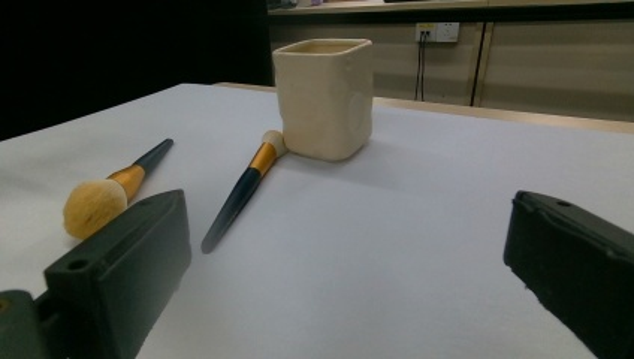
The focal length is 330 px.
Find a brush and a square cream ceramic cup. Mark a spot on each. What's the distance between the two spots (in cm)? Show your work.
Brush: pixel (271, 150), depth ~ 33.9 cm
Square cream ceramic cup: pixel (325, 74), depth ~ 28.5 cm
Gap across the image ~ 8.3 cm
Depth gap = 33.9 - 28.5 = 5.4 cm
Total distance = sqrt(gap across the image**2 + depth gap**2) = sqrt(8.3**2 + 5.4**2) = 9.9 cm
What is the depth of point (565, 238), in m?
0.072
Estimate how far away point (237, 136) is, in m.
0.419
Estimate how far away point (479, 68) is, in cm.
136.9
